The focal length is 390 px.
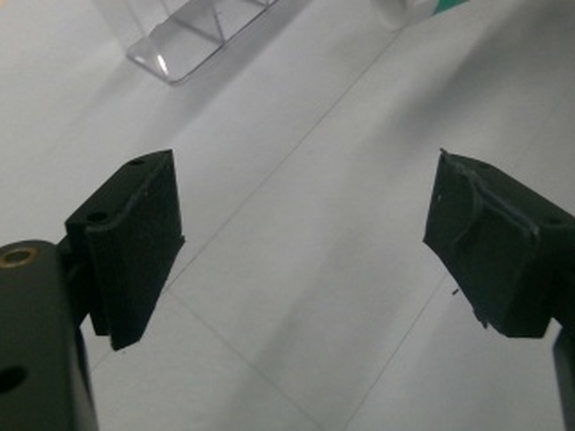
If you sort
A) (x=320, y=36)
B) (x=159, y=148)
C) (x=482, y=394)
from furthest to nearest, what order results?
(x=320, y=36)
(x=159, y=148)
(x=482, y=394)

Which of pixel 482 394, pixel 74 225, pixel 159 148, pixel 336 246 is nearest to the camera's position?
pixel 74 225

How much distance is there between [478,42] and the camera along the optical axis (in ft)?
0.712

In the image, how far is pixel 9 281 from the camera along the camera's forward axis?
0.066 metres

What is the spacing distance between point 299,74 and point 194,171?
83mm

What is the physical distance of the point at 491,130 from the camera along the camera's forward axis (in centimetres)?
18.9

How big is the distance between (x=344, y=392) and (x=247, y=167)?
0.113 m

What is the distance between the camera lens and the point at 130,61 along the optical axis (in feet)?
0.832

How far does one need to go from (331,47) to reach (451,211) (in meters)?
0.162

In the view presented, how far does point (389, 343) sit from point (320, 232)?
55mm

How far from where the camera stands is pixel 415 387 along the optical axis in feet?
0.464

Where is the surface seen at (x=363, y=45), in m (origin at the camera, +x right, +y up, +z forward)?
(0.044, 0.099, 0.227)

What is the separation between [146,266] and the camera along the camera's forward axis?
89 millimetres

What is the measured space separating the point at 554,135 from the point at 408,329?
4.57 inches

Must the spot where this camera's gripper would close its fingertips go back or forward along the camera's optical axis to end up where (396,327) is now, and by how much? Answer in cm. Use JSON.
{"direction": "forward", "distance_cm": 4.4}

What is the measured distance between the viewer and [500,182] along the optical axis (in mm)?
91

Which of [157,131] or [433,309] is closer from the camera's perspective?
[433,309]

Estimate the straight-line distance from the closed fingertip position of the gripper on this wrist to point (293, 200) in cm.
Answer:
7.9

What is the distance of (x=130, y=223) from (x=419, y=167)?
0.467 ft

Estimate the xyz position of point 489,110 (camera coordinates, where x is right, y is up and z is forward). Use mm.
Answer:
(100, 52, 194)

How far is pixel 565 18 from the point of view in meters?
0.215

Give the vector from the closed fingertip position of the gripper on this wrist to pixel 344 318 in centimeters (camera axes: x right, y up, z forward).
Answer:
(2.0, -4.6, 4.9)

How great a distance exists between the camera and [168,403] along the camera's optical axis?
0.151 meters

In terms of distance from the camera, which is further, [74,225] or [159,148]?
[159,148]

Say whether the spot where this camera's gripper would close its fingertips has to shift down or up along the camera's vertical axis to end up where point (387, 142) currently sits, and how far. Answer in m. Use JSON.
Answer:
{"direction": "up", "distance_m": 0.031}

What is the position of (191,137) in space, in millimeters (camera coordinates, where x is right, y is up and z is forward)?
(-53, 43, 214)

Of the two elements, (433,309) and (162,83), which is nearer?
(433,309)
